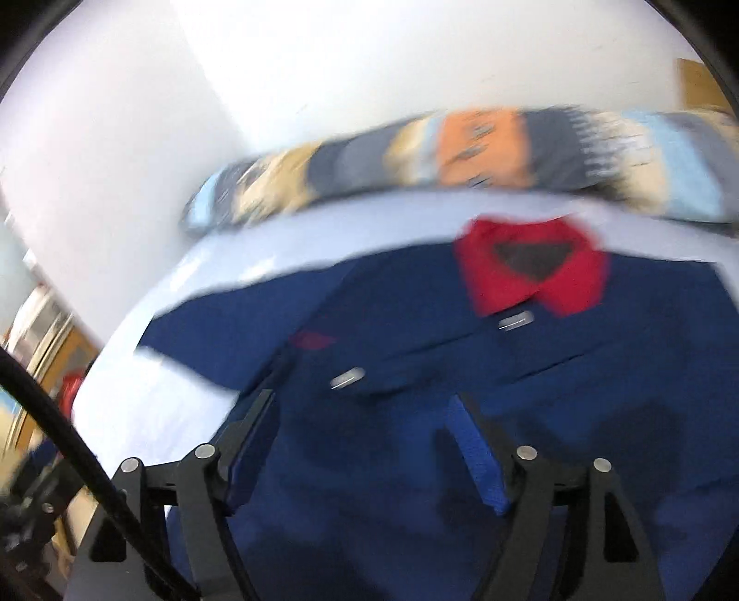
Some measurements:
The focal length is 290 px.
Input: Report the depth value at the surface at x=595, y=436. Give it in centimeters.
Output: 12.8 cm
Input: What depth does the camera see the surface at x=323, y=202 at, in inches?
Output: 23.0 in
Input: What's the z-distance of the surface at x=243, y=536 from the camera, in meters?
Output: 0.156 m
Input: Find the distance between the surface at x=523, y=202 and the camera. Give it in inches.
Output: 13.9 in
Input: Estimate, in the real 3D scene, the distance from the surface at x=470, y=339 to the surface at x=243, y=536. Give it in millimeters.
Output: 243 mm
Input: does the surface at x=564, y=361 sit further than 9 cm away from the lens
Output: yes
